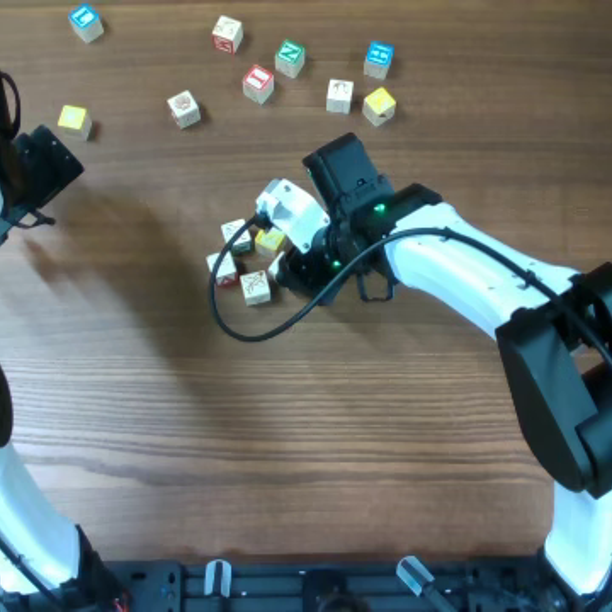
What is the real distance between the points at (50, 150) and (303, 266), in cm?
31.1
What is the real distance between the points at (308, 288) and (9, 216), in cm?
33.2
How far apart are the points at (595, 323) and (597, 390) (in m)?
0.050
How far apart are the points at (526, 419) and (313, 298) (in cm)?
34.1
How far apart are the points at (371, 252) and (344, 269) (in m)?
0.121
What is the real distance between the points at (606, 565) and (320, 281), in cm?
37.9
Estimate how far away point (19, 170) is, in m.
0.710
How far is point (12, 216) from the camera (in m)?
0.837
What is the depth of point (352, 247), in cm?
68.2
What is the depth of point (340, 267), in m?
0.793
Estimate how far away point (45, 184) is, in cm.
84.0
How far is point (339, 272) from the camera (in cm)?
80.5
